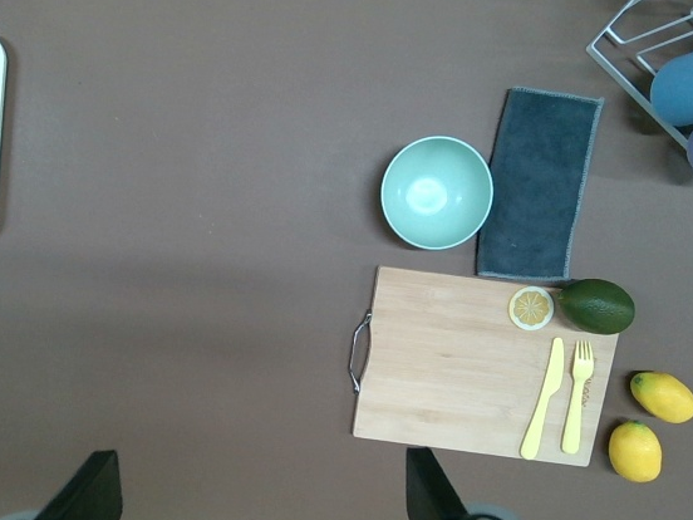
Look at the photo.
With the camera unmoved, the horizontal direction the cutting board at column 451, row 381 must move in to be centred is left.
To get the cutting board at column 451, row 381 to the position of the lemon slice at column 532, row 302, move it in camera terms 4.0 in to the right, 4.2 in up and 0.7 in back.
